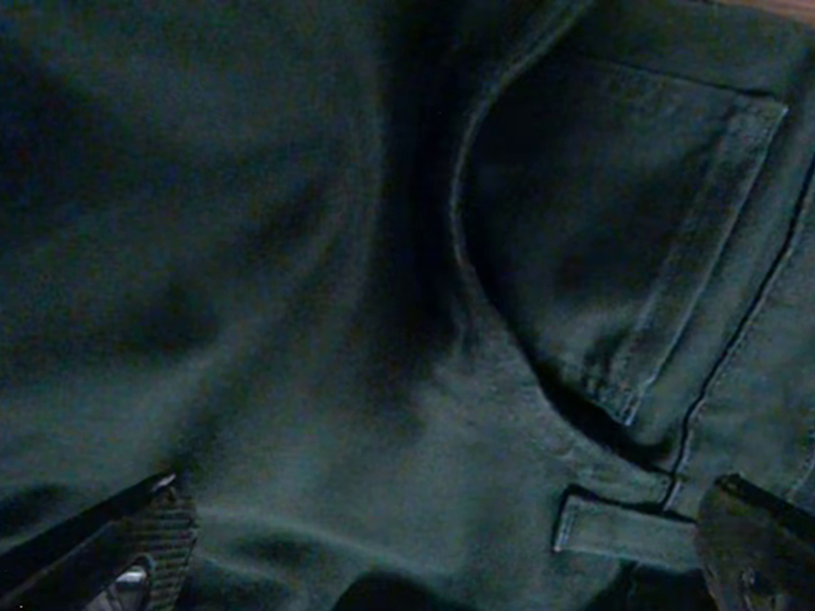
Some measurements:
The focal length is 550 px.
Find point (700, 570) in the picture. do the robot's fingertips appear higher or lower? higher
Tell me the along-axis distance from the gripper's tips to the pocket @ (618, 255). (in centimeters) 4.8
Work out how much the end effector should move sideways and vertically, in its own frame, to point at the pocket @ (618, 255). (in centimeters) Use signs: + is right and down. 4.0, -2.9
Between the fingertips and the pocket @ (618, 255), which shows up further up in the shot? the pocket @ (618, 255)
